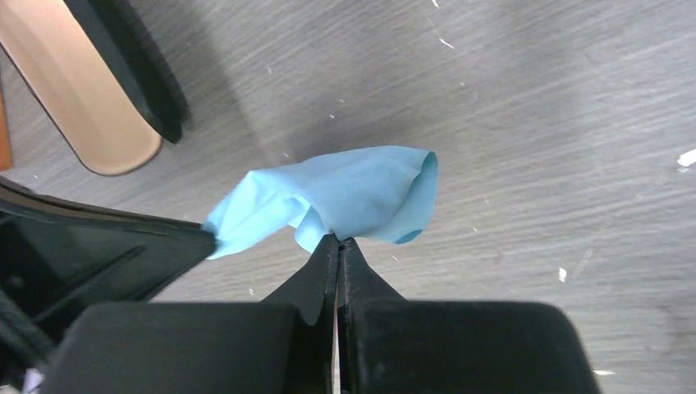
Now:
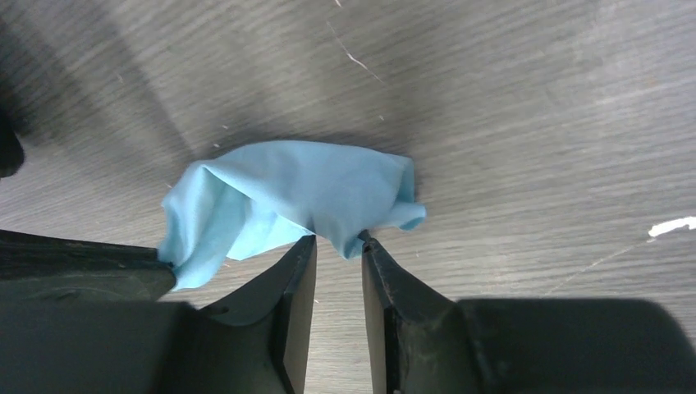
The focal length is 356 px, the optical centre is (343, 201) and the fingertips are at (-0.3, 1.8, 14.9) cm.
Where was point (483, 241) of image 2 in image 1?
[541, 183]
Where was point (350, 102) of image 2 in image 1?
[439, 73]
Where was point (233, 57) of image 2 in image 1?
[357, 48]
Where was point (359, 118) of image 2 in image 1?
[446, 85]
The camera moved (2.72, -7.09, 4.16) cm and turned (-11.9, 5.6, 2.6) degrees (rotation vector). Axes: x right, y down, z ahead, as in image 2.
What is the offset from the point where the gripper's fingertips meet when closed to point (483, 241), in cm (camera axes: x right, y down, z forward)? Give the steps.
In image 1: (541, 183)
Lens distortion: small
Corrected for the turn = (541, 183) rotated by (11.9, -5.6, -2.6) degrees = (501, 101)
Parallax in y = 101 − 241 = -140 px
Pixels from centre = 101 − 201 = -100 px
Depth = (focal length × move down − pixels from centre × move ahead) ÷ parallax = (356 × (-7.09) − (-100) × 4.16) ÷ (-140) = (-2524.04 − (-416)) ÷ (-140) = -2108.04 ÷ (-140) = 15.1 cm
Right of the camera = (x − centre x) × depth ÷ focal length = (483 − 343) × 15.1 ÷ 356 = 5.9 cm
Down from the camera = (y − centre y) × depth ÷ focal length = (241 − 201) × 15.1 ÷ 356 = 1.7 cm
Offset = (right, down, depth) − fingertips = (5.9, 1.7, 15.1) − (-0.3, 1.8, 14.9) = (6.2, -0.1, 0.2) cm
Would closing now pinch that exact spot? no
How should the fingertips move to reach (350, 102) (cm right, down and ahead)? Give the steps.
In image 1: (439, 73)
Lens distortion: small
Corrected for the turn = (439, 73) rotated by (11.9, -5.6, -2.6) degrees = (402, -19)
Parallax in y = -19 − 102 = -121 px
Pixels from centre = -19 − 201 = -220 px
Depth = (focal length × move down − pixels from centre × move ahead) ÷ parallax = (356 × (-7.09) − (-220) × 4.16) ÷ (-121) = (-2524.04 − (-915.2)) ÷ (-121) = -1608.84 ÷ (-121) = 13.3 cm
Right of the camera = (x − centre x) × depth ÷ focal length = (350 − 343) × 13.3 ÷ 356 = 0.3 cm
Down from the camera = (y − centre y) × depth ÷ focal length = (102 − 201) × 13.3 ÷ 356 = -3.7 cm
Offset = (right, down, depth) − fingertips = (0.3, -3.7, 13.3) − (-0.3, 1.8, 14.9) = (0.6, -5.5, -1.6) cm
Would closing now pinch that exact spot? no
